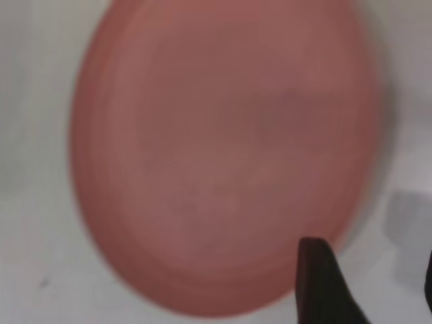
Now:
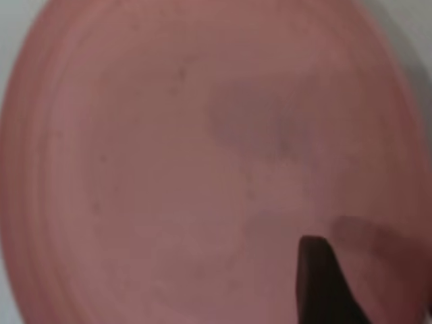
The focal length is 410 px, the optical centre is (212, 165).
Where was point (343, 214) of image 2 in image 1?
[330, 142]
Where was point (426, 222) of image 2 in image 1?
[383, 143]
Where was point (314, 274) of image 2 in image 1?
on the gripper
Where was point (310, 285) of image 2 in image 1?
on the gripper
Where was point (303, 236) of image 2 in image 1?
on the gripper
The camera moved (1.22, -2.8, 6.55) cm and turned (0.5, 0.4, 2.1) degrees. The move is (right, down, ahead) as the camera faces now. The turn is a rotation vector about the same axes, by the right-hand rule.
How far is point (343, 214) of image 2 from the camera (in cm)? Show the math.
Match in image 1: (330, 142)
Lens distortion: small
Without the rotation = (330, 142) rotated by (-0.5, -0.4, -2.1) degrees = (326, 141)
Shift in y = 141 - 214 = -73 px
Pixels from centre = 141 - 165 = -24 px
Depth = (focal length * move down - pixels from centre * move ahead) / shift = (410 * (-2.8) - (-24) * 6.55) / (-73) = (-1148 - (-157.2)) / (-73) = -990.8 / (-73) = 13.6 cm
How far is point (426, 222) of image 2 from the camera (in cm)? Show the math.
Match in image 1: (383, 143)
Lens distortion: small
Without the rotation = (383, 143) rotated by (-0.5, -0.4, -2.1) degrees = (379, 140)
Shift in y = 140 - 222 = -82 px
Pixels from centre = 140 - 165 = -25 px
Depth = (focal length * move down - pixels from centre * move ahead) / shift = (410 * (-2.8) - (-25) * 6.55) / (-82) = (-1148 - (-163.75)) / (-82) = -984.25 / (-82) = 12.0 cm
